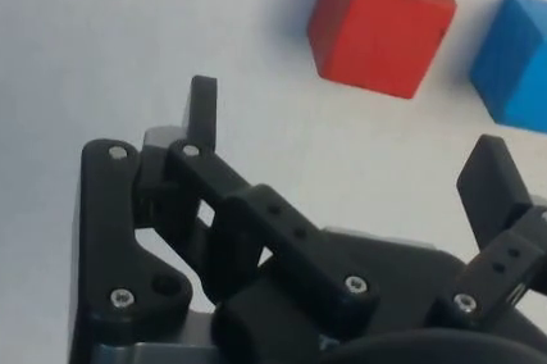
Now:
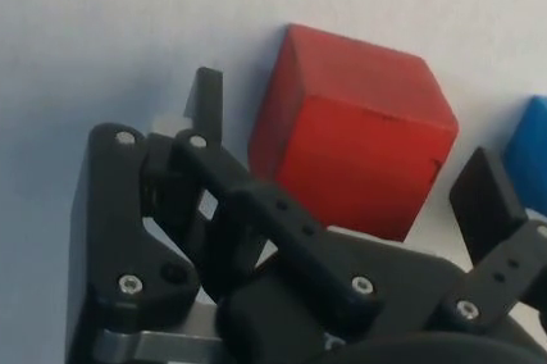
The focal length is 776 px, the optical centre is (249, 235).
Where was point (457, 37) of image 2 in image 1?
out of view
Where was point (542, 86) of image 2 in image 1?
out of view
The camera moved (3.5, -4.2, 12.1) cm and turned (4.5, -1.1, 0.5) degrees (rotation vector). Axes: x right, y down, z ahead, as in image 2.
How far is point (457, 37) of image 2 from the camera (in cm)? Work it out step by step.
Match in image 1: out of view, so can't triangulate
Estimated depth ≈ 26.3 cm
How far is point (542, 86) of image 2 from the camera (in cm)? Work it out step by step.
Match in image 1: out of view, so can't triangulate
Estimated depth ≈ 27.6 cm
